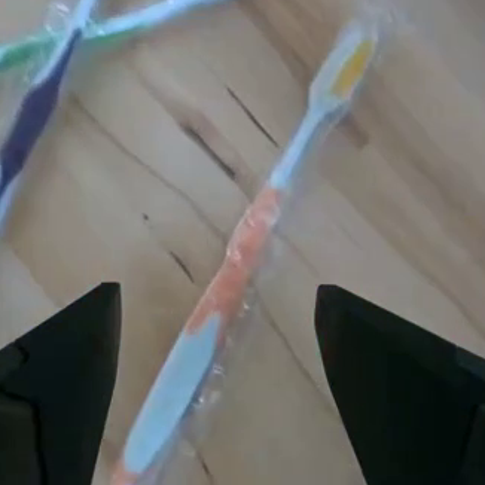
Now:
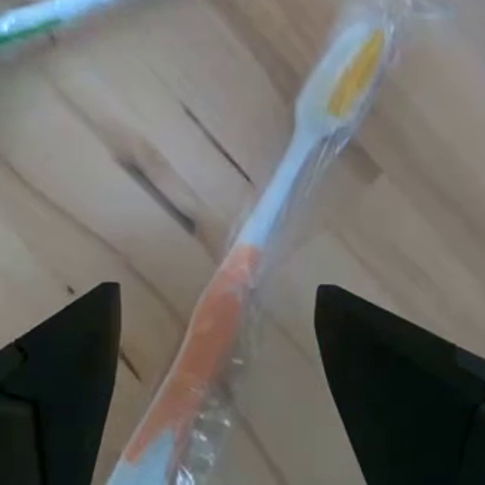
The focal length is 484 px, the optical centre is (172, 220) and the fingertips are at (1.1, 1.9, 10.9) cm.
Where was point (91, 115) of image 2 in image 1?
[162, 94]
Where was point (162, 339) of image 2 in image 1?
[209, 253]
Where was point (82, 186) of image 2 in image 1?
[155, 145]
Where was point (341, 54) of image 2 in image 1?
[342, 53]
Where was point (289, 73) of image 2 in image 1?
[304, 67]
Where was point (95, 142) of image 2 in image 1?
[165, 114]
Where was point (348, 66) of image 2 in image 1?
[347, 62]
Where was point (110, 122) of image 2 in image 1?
[176, 100]
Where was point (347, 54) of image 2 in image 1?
[346, 53]
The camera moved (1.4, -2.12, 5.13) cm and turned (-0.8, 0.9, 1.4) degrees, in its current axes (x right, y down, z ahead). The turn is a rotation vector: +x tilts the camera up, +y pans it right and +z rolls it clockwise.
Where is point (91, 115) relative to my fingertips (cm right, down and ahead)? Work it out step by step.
Match in image 1: (162, 94)
Lens distortion: small
With the camera's turn undone = (162, 94) rotated by (0.8, -0.9, -1.4) degrees = (151, 87)
Disparity in x = 151 - 91 = 60 px
Pixels from centre = 151 - 172 = -21 px
Depth = (focal length * move right - pixels from centre * move ahead) / disparity = (484 * 1.4 - (-21) * 5.13) / 60 = (677.6 - (-107.73)) / 60 = 785.33 / 60 = 13.1 cm
Right of the camera = (x - centre x) * depth / focal length = (91 - 172) * 13.1 / 484 = -2.2 cm
Down from the camera = (y - centre y) * depth / focal length = (115 - 220) * 13.1 / 484 = -2.8 cm
From the fingertips = (right, down, depth) - fingertips = (-2.2, -2.8, 13.1) - (1.1, 1.9, 10.9) = (-3.3, -4.7, 2.2) cm
Between the fingers? no
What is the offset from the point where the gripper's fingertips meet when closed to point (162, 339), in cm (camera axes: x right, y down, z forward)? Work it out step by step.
Match in image 1: (209, 253)
Lens distortion: small
With the camera's turn undone = (209, 253) rotated by (0.8, -0.9, -1.4) degrees = (202, 245)
Disparity in y = 245 - 339 = -94 px
Pixels from centre = 245 - 220 = 25 px
Depth = (focal length * move down - pixels from centre * move ahead) / disparity = (484 * (-2.12) - 25 * 5.13) / (-94) = (-1026.08 - 128.25) / (-94) = -1154.33 / (-94) = 12.3 cm
Right of the camera = (x - centre x) * depth / focal length = (162 - 172) * 12.3 / 484 = -0.3 cm
Down from the camera = (y - centre y) * depth / focal length = (339 - 220) * 12.3 / 484 = 3.0 cm
From the fingertips = (right, down, depth) - fingertips = (-0.3, 3.0, 12.3) - (1.1, 1.9, 10.9) = (-1.4, 1.1, 1.4) cm
Between the fingers? maybe
